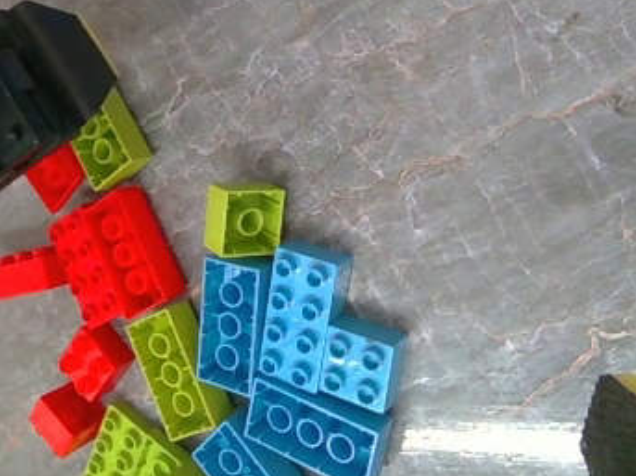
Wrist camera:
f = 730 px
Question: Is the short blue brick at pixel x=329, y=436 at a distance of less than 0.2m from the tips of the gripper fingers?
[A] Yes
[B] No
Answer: [B] No

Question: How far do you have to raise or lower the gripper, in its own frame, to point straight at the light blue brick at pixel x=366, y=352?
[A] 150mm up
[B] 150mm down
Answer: [B] 150mm down

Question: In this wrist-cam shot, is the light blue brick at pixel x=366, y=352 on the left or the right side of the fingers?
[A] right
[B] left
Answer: [A] right

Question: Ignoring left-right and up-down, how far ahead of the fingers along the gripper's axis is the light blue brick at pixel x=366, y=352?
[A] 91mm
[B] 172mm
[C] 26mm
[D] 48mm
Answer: [B] 172mm

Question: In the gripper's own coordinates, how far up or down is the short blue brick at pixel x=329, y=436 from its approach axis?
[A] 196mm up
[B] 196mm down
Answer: [B] 196mm down

